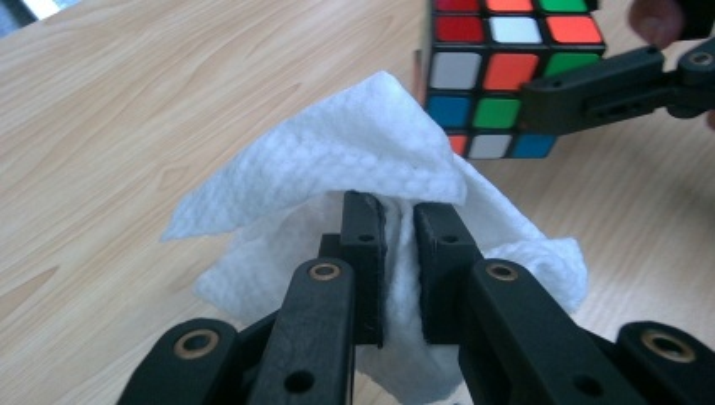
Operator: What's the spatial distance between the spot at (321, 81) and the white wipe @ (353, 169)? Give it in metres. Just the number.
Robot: 0.172
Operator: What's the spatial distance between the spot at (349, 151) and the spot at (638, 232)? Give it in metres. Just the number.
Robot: 0.193
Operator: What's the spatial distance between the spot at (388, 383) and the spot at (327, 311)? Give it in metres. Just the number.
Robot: 0.043
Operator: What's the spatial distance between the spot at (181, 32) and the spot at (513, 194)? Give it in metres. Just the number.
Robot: 0.263
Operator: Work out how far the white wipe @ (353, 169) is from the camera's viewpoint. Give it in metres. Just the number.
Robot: 0.100
